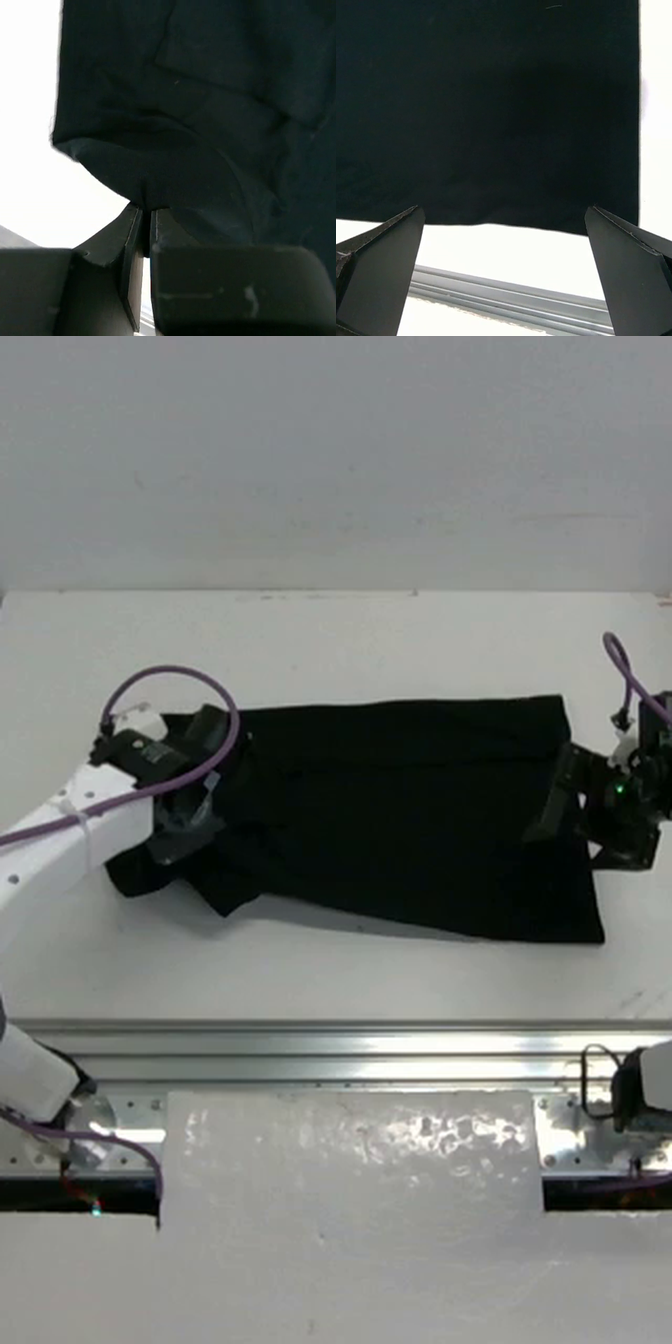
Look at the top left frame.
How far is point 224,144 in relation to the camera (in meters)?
0.264

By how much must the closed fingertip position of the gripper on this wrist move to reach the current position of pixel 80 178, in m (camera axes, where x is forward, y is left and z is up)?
(0.121, 0.076, 0.007)

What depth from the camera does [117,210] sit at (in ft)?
0.920

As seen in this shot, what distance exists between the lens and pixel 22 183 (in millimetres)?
270

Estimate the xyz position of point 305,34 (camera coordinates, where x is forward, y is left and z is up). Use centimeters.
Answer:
(22.6, -11.3, 10.9)

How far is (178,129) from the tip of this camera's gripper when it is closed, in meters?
0.121

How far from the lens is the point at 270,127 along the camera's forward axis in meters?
0.260

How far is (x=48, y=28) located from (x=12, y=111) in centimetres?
8.2

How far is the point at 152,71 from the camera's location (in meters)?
0.242

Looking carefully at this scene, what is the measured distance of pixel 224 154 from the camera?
26.6 cm

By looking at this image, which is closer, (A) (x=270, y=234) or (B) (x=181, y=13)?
(B) (x=181, y=13)

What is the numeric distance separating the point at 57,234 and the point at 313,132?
277mm

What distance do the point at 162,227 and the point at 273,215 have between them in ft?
0.727

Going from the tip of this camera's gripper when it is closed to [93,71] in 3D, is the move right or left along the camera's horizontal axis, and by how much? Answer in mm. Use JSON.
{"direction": "left", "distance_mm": 54}

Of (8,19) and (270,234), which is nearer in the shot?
(8,19)

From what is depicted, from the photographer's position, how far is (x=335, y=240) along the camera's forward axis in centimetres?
30.5

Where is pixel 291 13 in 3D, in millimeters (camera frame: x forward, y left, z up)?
(222, -99, 124)

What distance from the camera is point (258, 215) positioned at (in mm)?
278

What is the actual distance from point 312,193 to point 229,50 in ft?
0.557

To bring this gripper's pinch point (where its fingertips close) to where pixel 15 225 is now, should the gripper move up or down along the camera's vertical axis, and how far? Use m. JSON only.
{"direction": "down", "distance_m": 0.044}

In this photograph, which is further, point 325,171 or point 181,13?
point 325,171

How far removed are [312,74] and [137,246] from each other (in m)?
0.217

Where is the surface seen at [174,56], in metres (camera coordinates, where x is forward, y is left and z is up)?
(0.235, -0.005, 0.096)

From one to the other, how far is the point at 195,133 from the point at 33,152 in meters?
0.158

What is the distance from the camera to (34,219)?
0.281m
